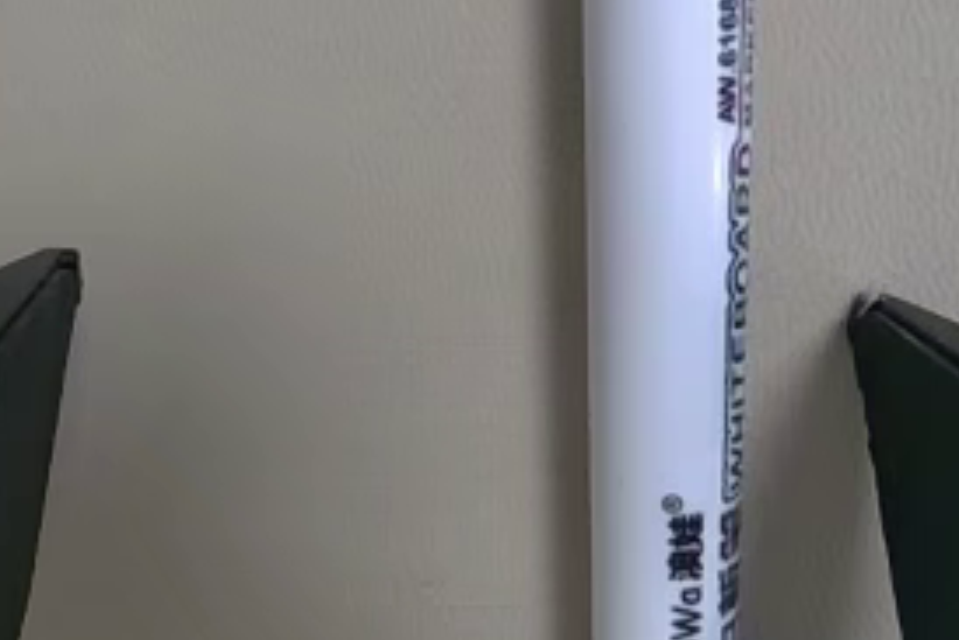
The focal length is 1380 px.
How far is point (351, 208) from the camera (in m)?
0.135
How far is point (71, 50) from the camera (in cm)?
13.6
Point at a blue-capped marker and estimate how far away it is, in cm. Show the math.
Pixel: (666, 208)
Edges: (586, 258), (747, 258)
Apparent size = 747 − 586 = 161 px
Real size ≈ 1.4 cm
Depth = focal length × real size / apparent size = 1380 × 1.4 / 161 = 12.0 cm
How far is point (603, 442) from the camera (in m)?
0.126
